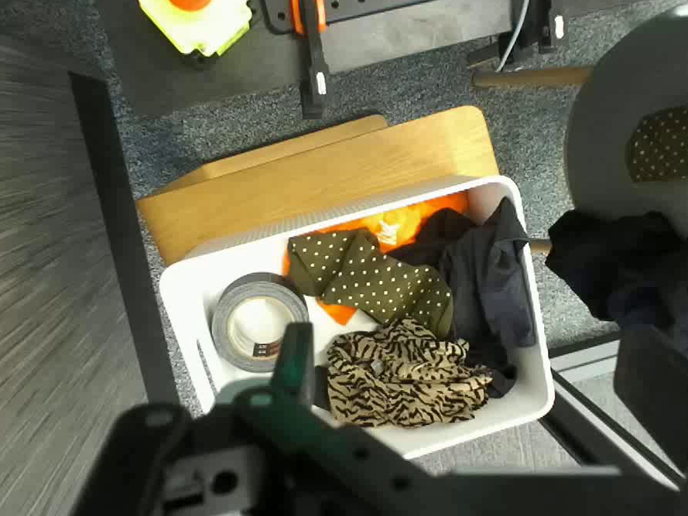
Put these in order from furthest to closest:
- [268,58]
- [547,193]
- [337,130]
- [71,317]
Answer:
[547,193] → [337,130] → [71,317] → [268,58]

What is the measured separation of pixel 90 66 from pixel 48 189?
0.462 meters

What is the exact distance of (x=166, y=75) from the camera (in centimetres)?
53.7

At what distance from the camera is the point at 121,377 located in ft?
3.440

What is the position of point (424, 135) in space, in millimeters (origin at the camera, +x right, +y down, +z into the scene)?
(103, -156, 722)

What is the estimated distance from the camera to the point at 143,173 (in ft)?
4.417

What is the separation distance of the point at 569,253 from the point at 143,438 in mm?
884

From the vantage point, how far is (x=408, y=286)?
68.6cm

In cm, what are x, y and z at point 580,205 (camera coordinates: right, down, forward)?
(42.5, -9.5, 101.0)

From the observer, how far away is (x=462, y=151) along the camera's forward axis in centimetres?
73.2

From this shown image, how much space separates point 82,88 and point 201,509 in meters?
1.171

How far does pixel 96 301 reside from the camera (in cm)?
98.0

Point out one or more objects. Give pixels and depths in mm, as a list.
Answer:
- dotted olive cloth (374, 281): 682 mm
- tape roll (241, 331): 738 mm
- striped cloth (404, 379): 689 mm

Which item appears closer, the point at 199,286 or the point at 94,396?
the point at 199,286

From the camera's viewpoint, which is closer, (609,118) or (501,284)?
(501,284)

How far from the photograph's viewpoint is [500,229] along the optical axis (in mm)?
600

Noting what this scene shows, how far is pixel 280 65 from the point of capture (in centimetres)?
54.8

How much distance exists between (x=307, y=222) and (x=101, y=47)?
927mm
